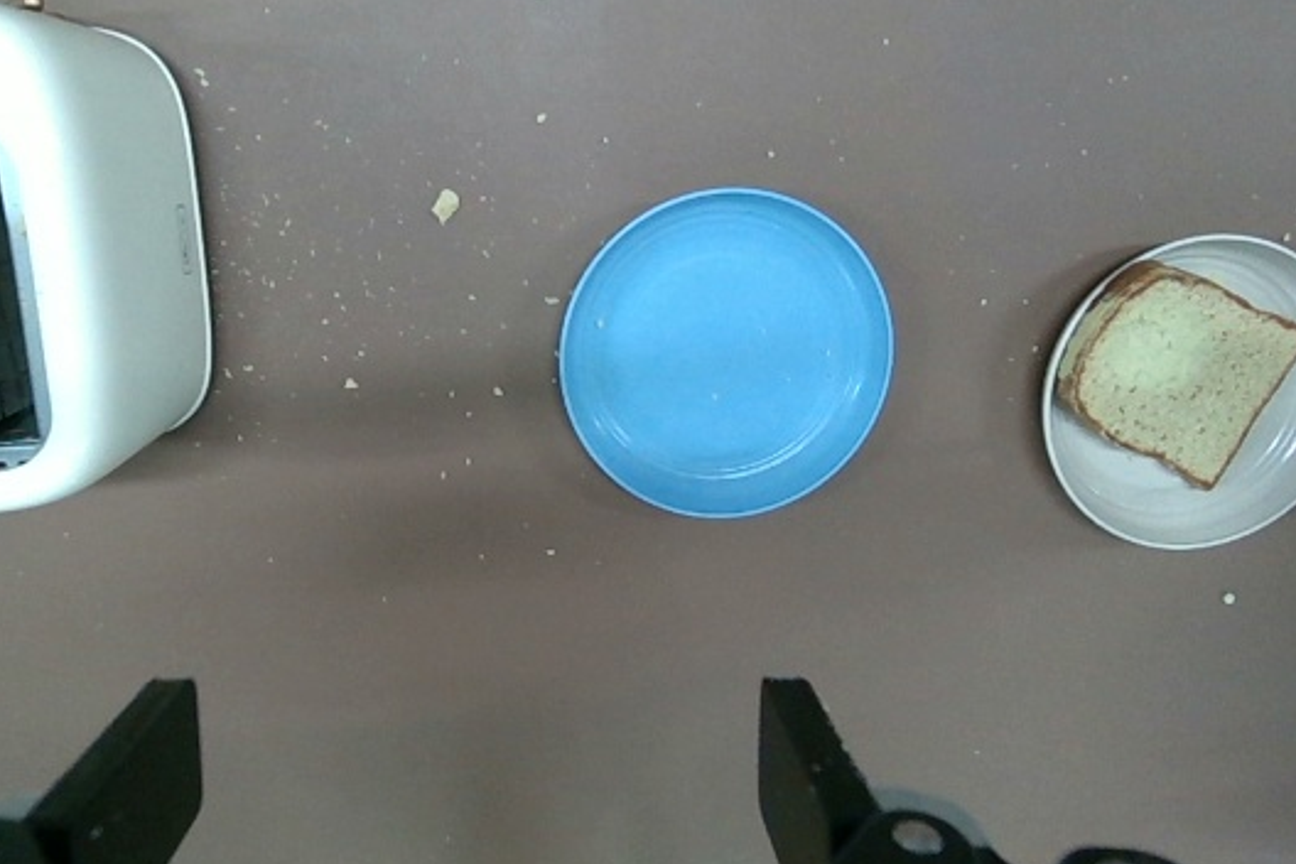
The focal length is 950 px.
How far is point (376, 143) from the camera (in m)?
0.555
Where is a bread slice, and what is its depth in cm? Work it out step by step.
Pixel: (1176, 364)
Edges: (1132, 448), (1218, 288)
Span in the image = √((1218 − 1132)² + (448 − 288)²) = 182 px
True span ≈ 10.6 cm
Distance from the camera = focal length × true span / span in the image = 950 × 10.6 / 182 = 55.3 cm
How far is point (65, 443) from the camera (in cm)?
41.4
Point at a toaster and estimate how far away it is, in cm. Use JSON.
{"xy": [30, 133], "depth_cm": 39.3}
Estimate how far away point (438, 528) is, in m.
0.599
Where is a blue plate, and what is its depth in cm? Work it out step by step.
Pixel: (727, 339)
Edges: (560, 353), (892, 353)
Span in the image = 892 − 560 = 332 px
True span ≈ 20.0 cm
Distance from the camera = focal length × true span / span in the image = 950 × 20.0 / 332 = 57.2 cm
